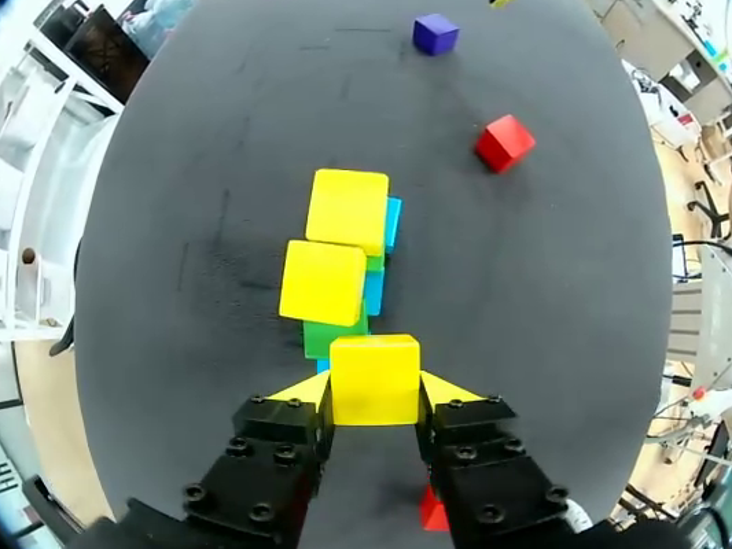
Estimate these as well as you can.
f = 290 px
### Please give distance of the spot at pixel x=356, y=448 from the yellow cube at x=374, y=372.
Just about 13.4 cm.

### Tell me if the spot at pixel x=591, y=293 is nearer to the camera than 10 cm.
no

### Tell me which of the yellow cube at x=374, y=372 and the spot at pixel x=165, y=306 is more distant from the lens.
The spot at pixel x=165, y=306 is farther.

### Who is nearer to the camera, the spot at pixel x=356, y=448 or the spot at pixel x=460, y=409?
The spot at pixel x=460, y=409 is closer to the camera.

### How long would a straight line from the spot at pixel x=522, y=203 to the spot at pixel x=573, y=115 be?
Close to 13.8 cm.

